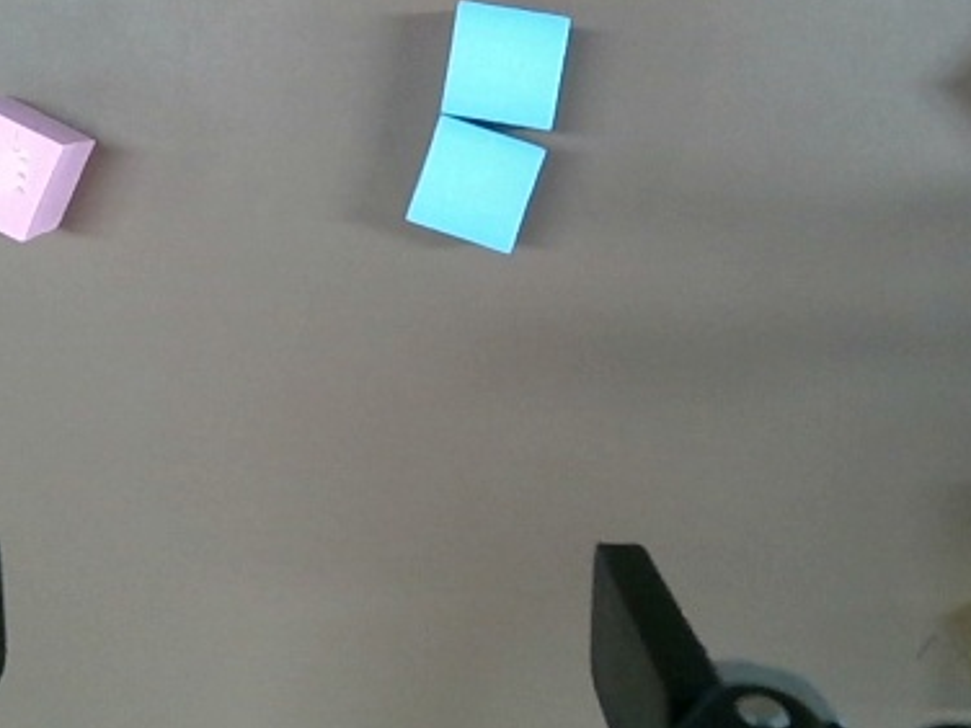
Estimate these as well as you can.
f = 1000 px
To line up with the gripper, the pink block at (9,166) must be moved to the right in this image.
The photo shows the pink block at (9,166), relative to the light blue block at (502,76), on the left.
